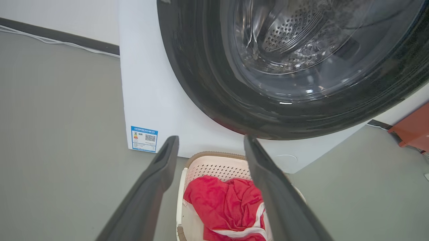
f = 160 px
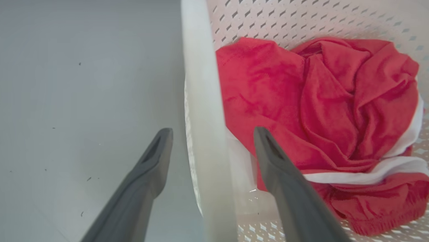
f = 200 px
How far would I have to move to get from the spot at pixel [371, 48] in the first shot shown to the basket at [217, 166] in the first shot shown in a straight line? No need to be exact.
about 46 cm
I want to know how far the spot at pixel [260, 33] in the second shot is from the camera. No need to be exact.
about 22 cm
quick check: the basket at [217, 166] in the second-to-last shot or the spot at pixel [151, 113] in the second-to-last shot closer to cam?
the spot at pixel [151, 113] in the second-to-last shot
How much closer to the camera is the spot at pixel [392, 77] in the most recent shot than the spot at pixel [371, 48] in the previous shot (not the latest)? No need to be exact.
13 cm
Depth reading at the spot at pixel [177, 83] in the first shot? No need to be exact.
about 34 cm
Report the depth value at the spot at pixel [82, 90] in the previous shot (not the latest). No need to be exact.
about 64 cm
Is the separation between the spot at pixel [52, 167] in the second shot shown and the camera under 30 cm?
yep
